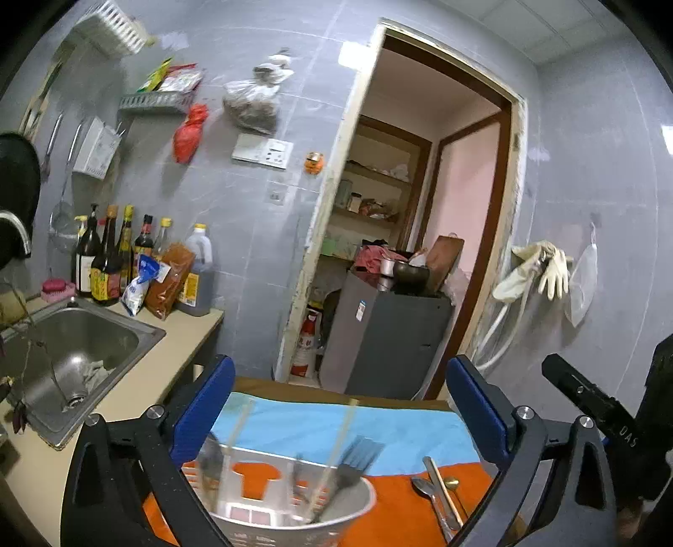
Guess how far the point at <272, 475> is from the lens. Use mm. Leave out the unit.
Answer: 257
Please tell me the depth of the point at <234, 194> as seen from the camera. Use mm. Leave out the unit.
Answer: 687
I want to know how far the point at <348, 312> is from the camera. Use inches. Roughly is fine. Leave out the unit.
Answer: 58
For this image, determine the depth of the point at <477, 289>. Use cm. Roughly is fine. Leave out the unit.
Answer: 97
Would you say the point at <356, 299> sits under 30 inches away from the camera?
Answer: Nope.
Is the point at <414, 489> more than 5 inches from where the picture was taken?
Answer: Yep.
